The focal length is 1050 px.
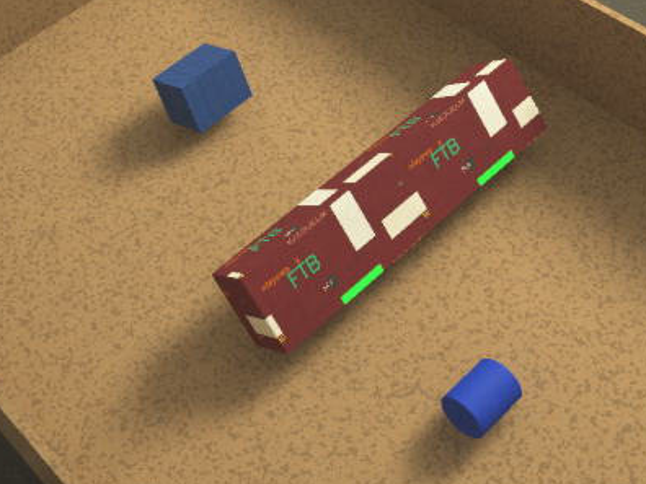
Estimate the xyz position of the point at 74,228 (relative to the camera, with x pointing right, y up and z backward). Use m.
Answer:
(-0.148, 0.008, -0.615)

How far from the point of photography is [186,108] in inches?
24.81

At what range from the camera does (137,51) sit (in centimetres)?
70.0

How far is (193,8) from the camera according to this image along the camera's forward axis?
724 millimetres

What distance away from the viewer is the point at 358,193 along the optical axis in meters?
0.560

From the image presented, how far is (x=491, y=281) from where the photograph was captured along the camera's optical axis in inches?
23.36

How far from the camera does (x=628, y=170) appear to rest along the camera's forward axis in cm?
63.7

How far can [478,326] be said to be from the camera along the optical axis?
577 millimetres

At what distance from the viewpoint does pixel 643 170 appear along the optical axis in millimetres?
637

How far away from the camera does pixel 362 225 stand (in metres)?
0.562
